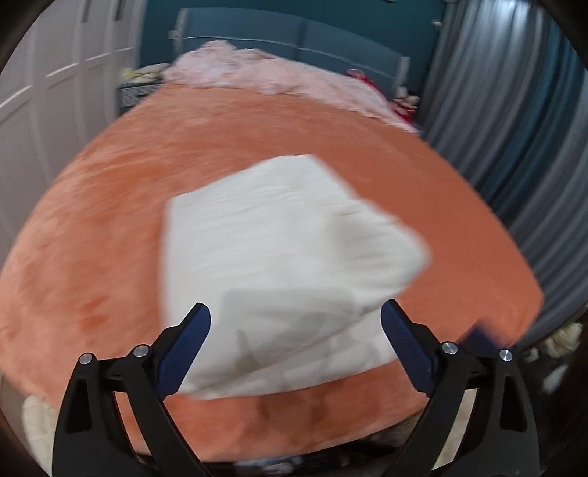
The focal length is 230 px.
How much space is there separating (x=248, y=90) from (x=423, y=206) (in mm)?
1071

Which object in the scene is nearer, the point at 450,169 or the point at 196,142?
the point at 196,142

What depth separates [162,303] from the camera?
0.245 m

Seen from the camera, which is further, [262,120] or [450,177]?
[450,177]

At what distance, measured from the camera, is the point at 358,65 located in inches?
54.19

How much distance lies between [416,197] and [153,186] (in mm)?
705

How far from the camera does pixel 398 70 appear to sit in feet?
4.726

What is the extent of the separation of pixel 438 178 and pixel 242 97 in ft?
3.255

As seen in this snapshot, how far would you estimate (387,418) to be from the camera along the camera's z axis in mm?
207

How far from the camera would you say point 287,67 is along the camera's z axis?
1.113 m

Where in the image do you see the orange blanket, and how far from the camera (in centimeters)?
[110,228], 29.1 centimeters

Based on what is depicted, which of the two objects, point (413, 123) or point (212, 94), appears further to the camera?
point (413, 123)

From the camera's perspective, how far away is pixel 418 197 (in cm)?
62.4

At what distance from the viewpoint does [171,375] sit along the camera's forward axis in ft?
0.216

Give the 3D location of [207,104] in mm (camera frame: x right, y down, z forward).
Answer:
(-362, -561, 779)

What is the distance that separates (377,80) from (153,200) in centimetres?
194.9

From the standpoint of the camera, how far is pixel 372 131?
1.005 meters

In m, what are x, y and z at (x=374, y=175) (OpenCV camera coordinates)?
(0.241, -0.191, 0.636)
